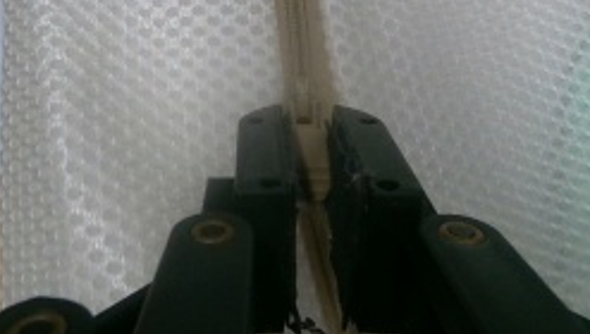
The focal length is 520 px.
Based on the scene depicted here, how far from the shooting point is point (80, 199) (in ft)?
0.390

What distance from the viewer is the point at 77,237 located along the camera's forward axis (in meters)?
0.114

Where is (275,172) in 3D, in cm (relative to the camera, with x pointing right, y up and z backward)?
(-0.3, -0.1, -8.2)

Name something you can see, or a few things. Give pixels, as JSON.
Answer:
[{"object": "white mesh bag", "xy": [132, 22]}]

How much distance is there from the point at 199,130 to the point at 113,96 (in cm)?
2.4

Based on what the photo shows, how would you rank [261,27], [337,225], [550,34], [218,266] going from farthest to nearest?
[550,34] > [261,27] > [337,225] > [218,266]

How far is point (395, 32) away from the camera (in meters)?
0.136

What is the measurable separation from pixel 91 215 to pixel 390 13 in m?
0.091

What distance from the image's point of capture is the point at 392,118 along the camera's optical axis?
0.421ft

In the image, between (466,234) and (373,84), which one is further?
(373,84)

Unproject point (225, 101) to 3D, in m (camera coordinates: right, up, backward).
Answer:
(-0.016, 0.015, -0.114)

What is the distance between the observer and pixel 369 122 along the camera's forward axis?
96mm

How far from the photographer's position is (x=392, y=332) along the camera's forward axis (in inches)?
3.20

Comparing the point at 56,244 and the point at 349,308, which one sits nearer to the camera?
the point at 349,308

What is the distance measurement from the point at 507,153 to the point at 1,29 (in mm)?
135

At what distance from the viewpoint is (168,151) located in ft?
0.387

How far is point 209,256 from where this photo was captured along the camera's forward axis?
67mm

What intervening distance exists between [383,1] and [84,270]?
9.8 centimetres
